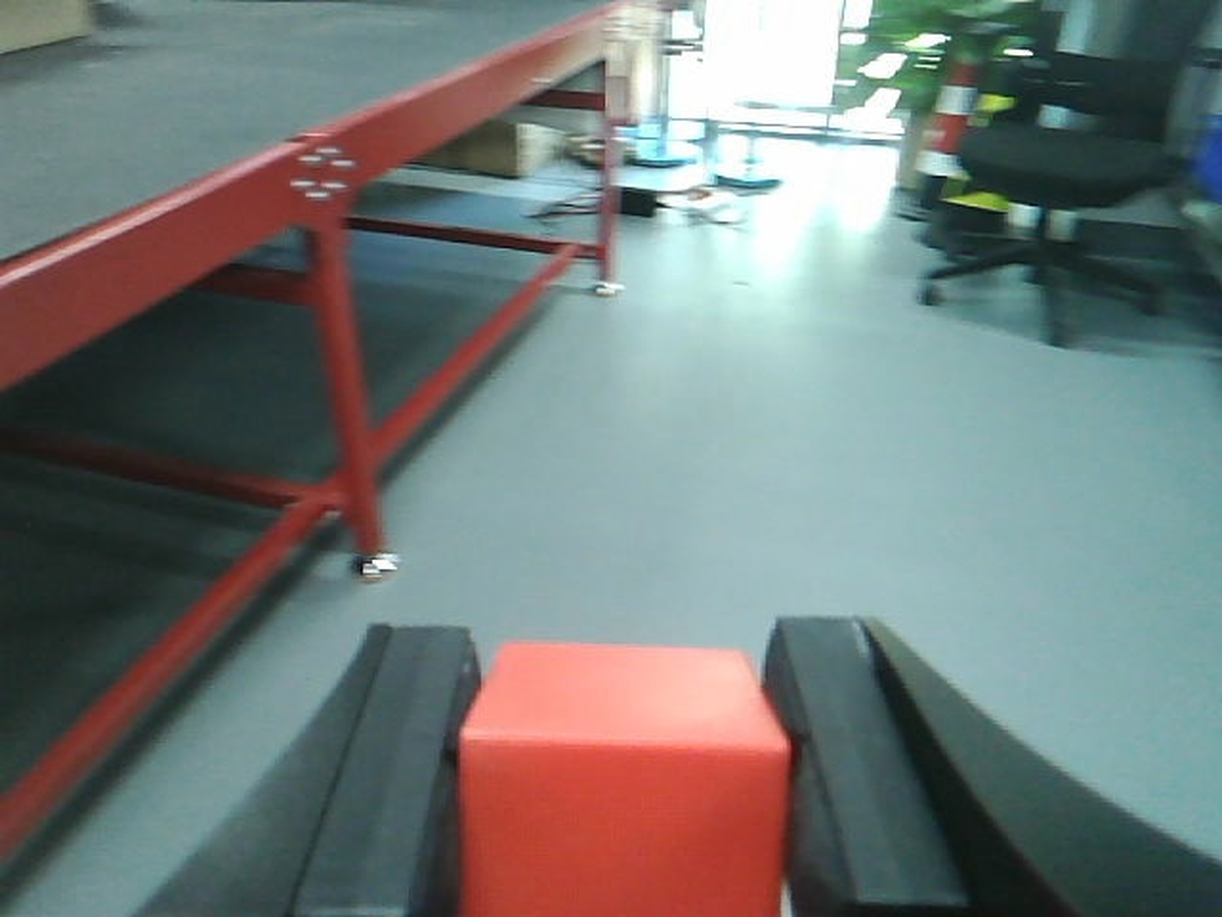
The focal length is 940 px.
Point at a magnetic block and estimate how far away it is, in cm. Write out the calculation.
Position in the image: (625, 768)
Edge pixels: (461, 780), (787, 780)
Size in the image = 787 - 461 = 326 px
Physical size: about 3.2 cm
Depth = focal length * physical size / size in the image = 940 * 3.2 / 326 = 9.2 cm
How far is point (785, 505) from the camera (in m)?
1.86
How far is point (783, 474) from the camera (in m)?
1.96
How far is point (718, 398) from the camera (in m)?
2.22
